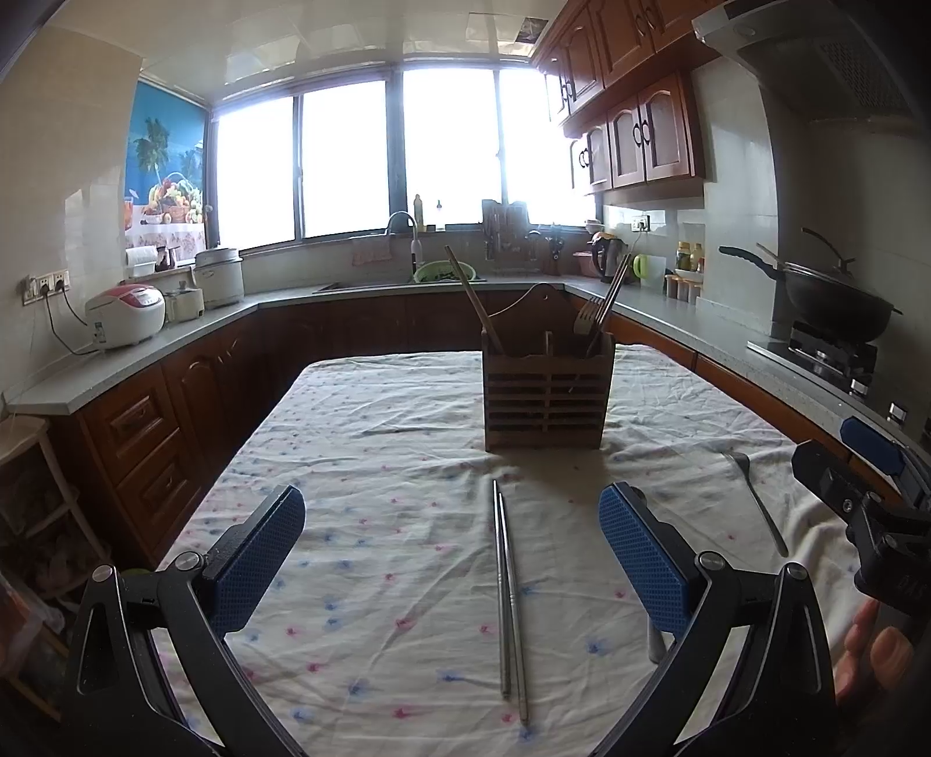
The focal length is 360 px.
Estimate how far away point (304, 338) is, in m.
1.56
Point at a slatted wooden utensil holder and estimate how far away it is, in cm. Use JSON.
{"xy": [547, 398], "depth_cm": 38.5}
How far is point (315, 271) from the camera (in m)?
2.00
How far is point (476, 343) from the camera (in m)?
1.61
